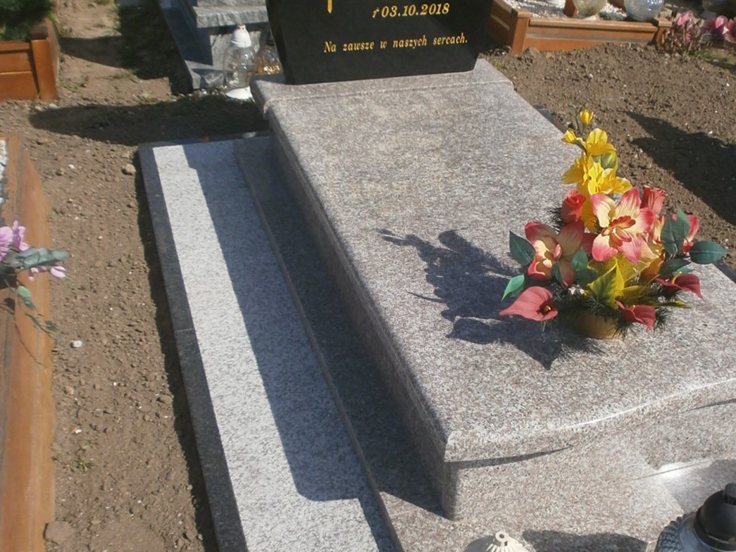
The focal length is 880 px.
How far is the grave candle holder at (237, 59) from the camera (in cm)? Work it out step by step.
Edges: (241, 25), (240, 101)
Physical size ~ 30.3 cm
Size in pixels = sqrt((241 - 240)**2 + (101 - 25)**2) = 76 px
Distance from the camera = focal length * physical size / size in pixels = 880 * 30.3 / 76 = 350.8 cm
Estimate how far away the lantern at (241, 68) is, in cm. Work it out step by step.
Edges: (239, 26), (239, 100)
Physical size ~ 30.0 cm
Size in pixels = 100 - 26 = 74 px
Distance from the camera = focal length * physical size / size in pixels = 880 * 30.0 / 74 = 356.8 cm
